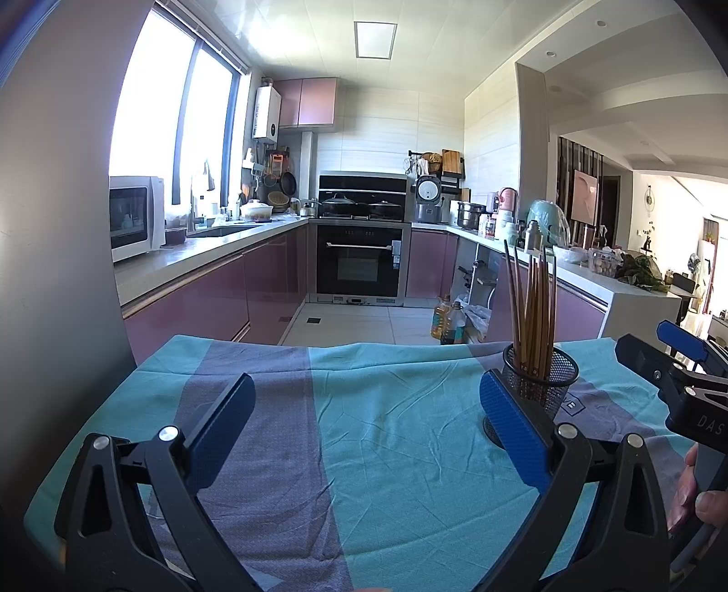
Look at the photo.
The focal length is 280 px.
Could you estimate how far the spot at (468,225) is from the camera?
7.0 ft
What's the depth to the spot at (409,231)?
7.9 ft
Find the distance between the spot at (200,150) and the camera.
5.2 ft
What's the distance to the spot at (585,327) from the camera position?
2.3 ft
In this picture, how far from the camera is the spot at (204,241)?
3.2 ft
Say how far the spot at (333,380) is from the spot at (409,231).
7.3 ft
